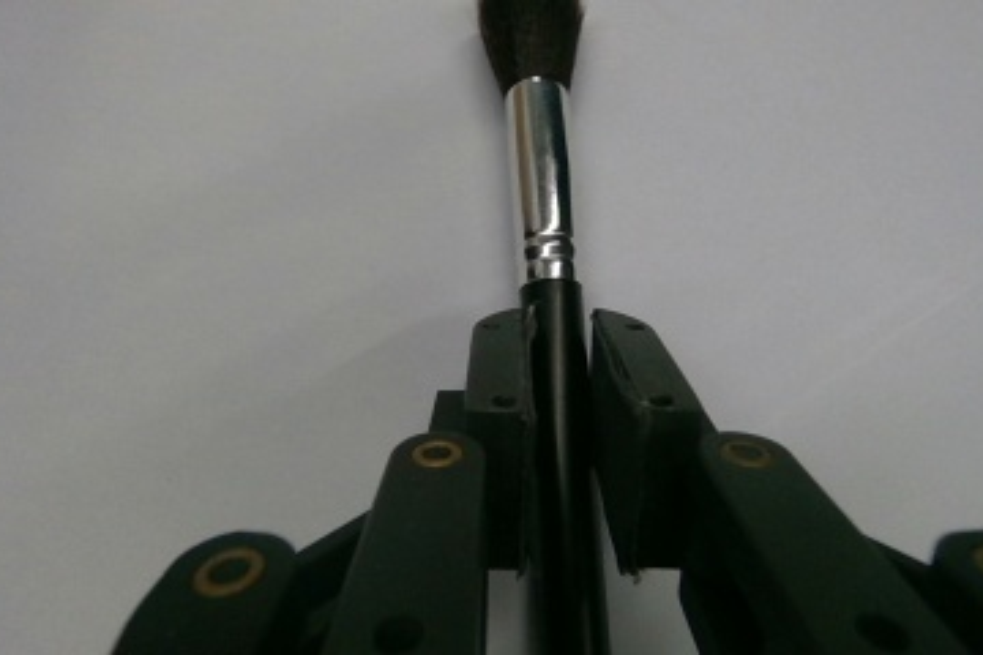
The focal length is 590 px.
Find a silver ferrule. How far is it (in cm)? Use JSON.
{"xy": [533, 99], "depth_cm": 11.0}
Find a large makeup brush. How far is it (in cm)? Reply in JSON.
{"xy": [531, 28], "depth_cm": 11.4}
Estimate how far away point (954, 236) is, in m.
0.125
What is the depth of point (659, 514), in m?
0.074
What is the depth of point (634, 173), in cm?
13.0
